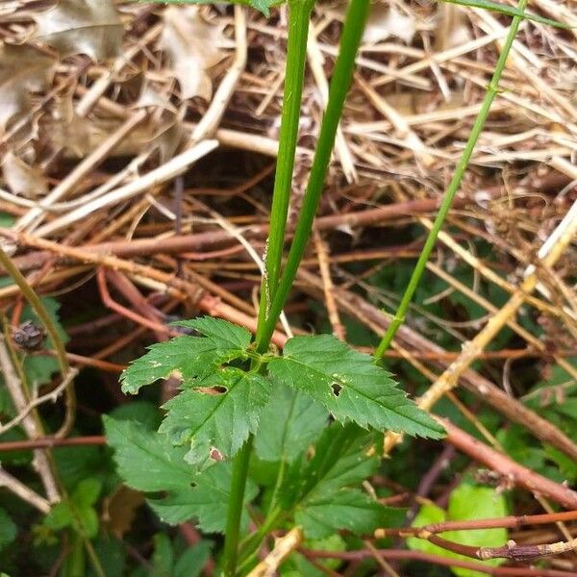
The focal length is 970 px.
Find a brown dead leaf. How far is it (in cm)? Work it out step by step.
Location: (191, 49)
Endpoints: (183, 7), (205, 99)
Span in the image = √((205 - 183)² + (99 - 7)²) = 95 px
Physical span ≈ 5.4 cm
Distance = focal length × physical span / span in the image = 970 × 5.4 / 95 = 55.1 cm
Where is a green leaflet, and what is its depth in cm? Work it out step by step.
Location: (349, 385)
Endpoints: (284, 350), (441, 435)
Span in the image = √((441 - 284)² + (435 - 350)²) = 179 px
Physical span ≈ 6.1 cm
Distance = focal length × physical span / span in the image = 970 × 6.1 / 179 = 33.1 cm
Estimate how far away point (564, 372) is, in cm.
50.4
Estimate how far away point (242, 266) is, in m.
0.523
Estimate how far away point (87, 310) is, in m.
0.531
